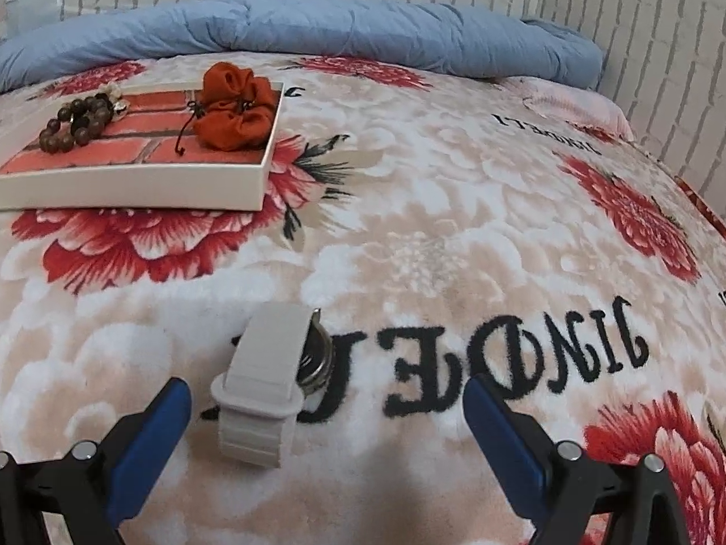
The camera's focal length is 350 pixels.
Does the left half of the photo contain less or more of the orange scrunchie than the right half?
Answer: more
If this photo were printed and then turned round through a full circle, which side would the orange scrunchie be on, left or right?
Answer: left
